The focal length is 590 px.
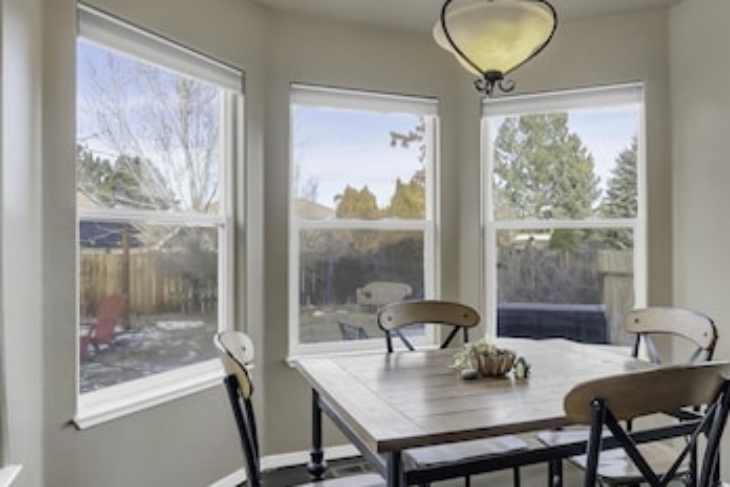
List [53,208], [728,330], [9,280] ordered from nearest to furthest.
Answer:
[9,280]
[53,208]
[728,330]

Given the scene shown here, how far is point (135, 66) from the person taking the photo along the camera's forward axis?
275 cm

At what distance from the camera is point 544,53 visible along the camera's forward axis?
11.7 ft

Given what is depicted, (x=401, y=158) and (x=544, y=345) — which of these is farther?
(x=401, y=158)

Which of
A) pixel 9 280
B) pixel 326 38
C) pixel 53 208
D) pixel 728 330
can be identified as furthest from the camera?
pixel 326 38

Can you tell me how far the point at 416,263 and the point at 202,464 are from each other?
1694 millimetres

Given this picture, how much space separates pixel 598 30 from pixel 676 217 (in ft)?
3.93

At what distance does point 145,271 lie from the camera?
281cm

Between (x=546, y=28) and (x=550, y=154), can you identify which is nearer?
(x=546, y=28)

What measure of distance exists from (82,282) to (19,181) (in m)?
0.62

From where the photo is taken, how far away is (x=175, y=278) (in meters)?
2.95

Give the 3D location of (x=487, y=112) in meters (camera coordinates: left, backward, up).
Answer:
(-0.80, -3.76, 0.85)

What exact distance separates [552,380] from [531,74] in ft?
7.35

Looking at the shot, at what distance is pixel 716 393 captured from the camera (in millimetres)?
1476

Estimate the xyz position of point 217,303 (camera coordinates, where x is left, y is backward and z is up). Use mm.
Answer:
(768, -3195, -313)

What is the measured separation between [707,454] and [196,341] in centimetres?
236

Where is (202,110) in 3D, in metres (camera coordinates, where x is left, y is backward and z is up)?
(0.82, -3.10, 0.69)

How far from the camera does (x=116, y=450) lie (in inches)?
101

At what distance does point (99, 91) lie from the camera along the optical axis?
2.61 metres

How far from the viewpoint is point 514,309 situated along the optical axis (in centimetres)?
376

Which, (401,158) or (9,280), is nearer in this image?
(9,280)

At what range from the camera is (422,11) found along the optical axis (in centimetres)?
339

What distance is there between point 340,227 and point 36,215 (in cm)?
177
